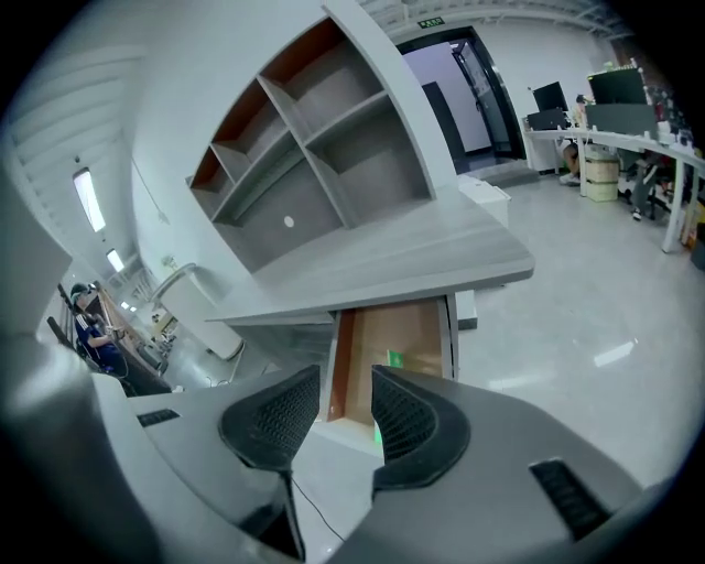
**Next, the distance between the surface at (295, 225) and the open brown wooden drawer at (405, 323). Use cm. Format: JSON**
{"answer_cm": 60.1}

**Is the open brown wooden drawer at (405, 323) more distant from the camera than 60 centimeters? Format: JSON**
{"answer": false}

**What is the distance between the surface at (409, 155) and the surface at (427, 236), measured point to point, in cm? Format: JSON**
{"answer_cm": 33.7}

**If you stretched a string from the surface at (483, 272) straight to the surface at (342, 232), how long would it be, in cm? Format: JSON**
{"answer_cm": 43.5}

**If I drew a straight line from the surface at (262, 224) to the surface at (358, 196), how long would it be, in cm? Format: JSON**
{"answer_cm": 48.2}

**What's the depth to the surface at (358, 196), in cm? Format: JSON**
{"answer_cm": 52.1}

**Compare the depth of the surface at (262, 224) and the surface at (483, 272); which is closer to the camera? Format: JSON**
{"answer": "surface at (483, 272)"}

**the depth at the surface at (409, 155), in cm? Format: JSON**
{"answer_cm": 39.7}

